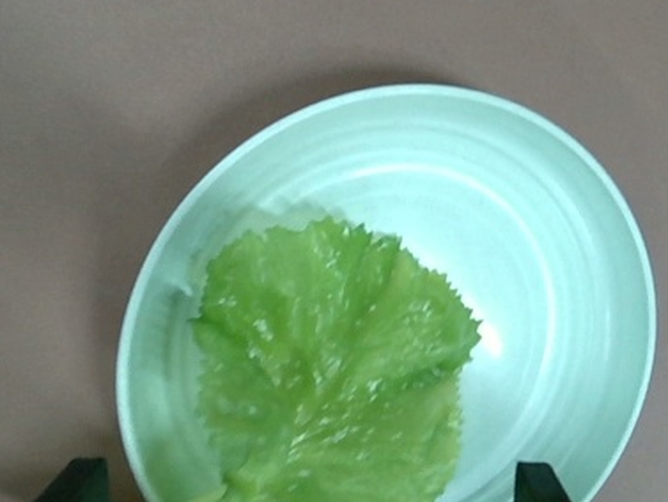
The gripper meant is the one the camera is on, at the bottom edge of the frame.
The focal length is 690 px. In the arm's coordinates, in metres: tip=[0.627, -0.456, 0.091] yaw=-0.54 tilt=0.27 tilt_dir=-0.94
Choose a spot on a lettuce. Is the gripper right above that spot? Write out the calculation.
Lettuce: pixel (323, 375)
Spot straight below the gripper: (269, 381)
Gap right in the picture ≈ 0.019 m
Gap up in the picture ≈ 0.000 m
Picture right, in the arm's axes = (cos(yaw), sin(yaw)) = (cos(-0.54), sin(-0.54)) = (0.858, -0.514)
Picture up, in the arm's axes = (-sin(yaw), cos(yaw)) = (0.514, 0.858)
Move = gap right * picture right + gap up * picture up = 0.019 * (0.858, -0.514) + 0.000 * (0.514, 0.858) = (0.016, -0.010) m
New position = tip + move = (0.627, -0.456) + (0.016, -0.010) = (0.643, -0.466) m
Length of the move = sqrt(0.016^2 + (-0.010)^2) = 0.019 m
Lined up (within 0.02 m)? 0.019 < 0.02, so yes
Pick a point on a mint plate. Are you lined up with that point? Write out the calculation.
Mint plate: pixel (562, 288)
Spot straight below the gripper: (269, 381)
Gap right in the picture ≈ 0.117 m
Gap up in the picture ≈ 0.021 m
Picture right, in the arm's axes = (cos(yaw), sin(yaw)) = (cos(-0.54), sin(-0.54)) = (0.858, -0.514)
Picture up, in the arm's axes = (-sin(yaw), cos(yaw)) = (0.514, 0.858)
Move = gap right * picture right + gap up * picture up = 0.117 * (0.858, -0.514) + 0.021 * (0.514, 0.858) = (0.111, -0.042) m
New position = tip + move = (0.627, -0.456) + (0.111, -0.042) = (0.738, -0.498) m
Length of the move = sqrt(0.111^2 + (-0.042)^2) = 0.119 m
Lined up (within 0.02 m)? 0.119 >= 0.02, so no
